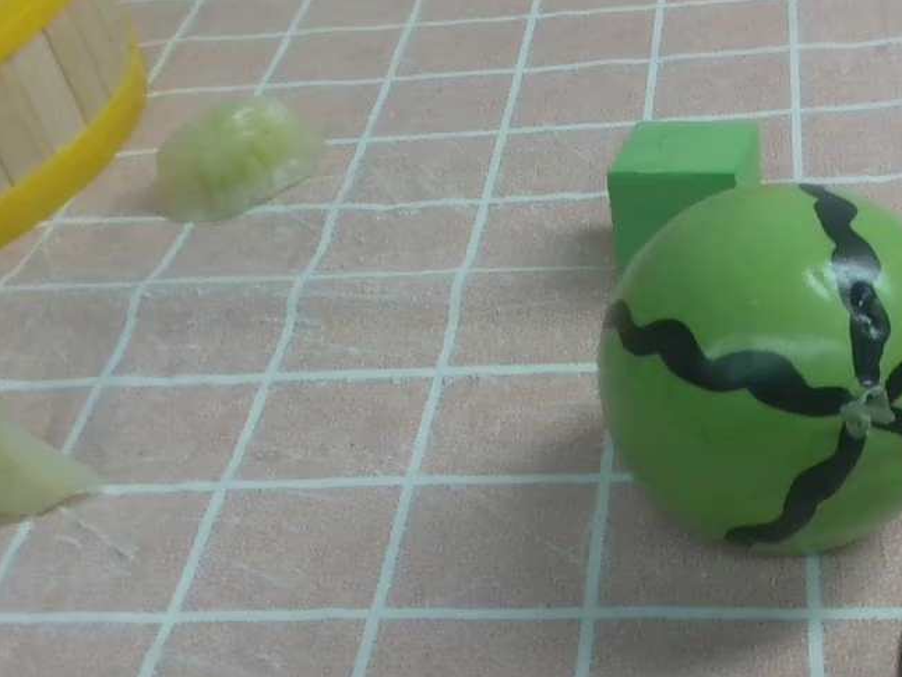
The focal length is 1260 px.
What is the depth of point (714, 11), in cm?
46.3
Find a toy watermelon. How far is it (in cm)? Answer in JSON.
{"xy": [785, 369], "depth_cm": 22.8}
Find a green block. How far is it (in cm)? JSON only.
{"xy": [682, 173], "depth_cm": 32.5}
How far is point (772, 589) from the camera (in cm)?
27.2
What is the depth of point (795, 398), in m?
0.229
